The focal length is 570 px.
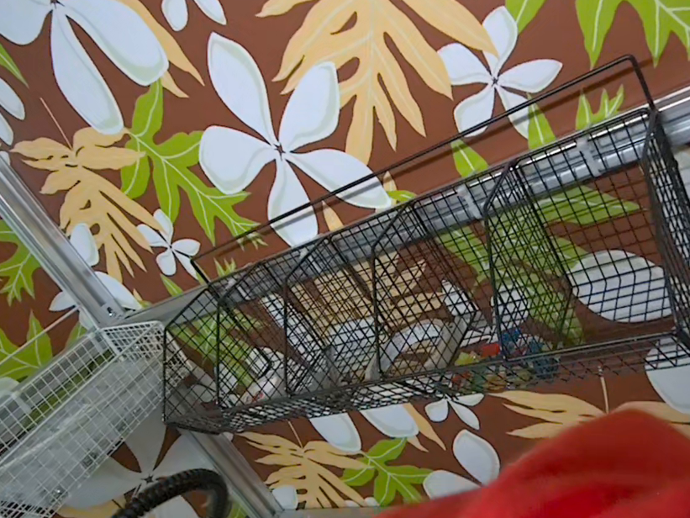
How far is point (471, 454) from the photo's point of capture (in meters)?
0.720

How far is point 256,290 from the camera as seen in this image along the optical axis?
71.6 centimetres

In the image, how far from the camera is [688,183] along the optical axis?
1.340 ft

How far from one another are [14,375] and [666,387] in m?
0.828

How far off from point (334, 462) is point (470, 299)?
43.0 centimetres

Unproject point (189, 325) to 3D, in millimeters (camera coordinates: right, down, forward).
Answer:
(-203, 87, 831)

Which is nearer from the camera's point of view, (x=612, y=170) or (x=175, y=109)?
(x=612, y=170)

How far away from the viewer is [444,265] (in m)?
0.577

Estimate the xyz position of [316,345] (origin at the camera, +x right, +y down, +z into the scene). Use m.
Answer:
(-0.029, 0.102, 0.730)

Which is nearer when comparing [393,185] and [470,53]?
[470,53]

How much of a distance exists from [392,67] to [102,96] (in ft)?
1.227

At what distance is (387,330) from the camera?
0.671 m

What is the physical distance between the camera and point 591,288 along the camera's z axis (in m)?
0.502

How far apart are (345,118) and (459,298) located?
0.675 feet

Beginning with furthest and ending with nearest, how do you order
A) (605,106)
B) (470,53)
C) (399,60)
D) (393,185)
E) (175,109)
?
(175,109)
(393,185)
(399,60)
(470,53)
(605,106)

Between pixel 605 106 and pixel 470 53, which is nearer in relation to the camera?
pixel 605 106

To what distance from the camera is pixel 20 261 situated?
0.905 metres

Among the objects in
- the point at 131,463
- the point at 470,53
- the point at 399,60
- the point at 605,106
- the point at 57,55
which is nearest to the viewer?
the point at 605,106

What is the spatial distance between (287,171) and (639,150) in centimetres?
35.9

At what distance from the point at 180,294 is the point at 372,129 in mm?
428

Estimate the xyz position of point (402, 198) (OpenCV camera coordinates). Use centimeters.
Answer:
(6.1, -5.5, 56.1)

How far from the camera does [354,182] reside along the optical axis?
0.580 m

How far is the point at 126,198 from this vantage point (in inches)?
31.08
